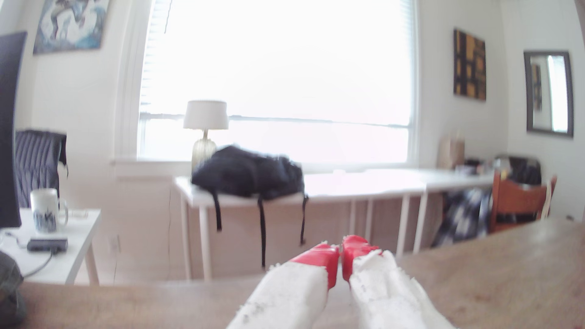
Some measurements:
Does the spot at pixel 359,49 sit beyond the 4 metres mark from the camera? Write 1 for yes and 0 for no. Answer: 0
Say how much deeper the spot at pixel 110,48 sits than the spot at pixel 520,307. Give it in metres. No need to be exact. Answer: 1.0 metres
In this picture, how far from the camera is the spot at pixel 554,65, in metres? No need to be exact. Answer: 1.9 metres
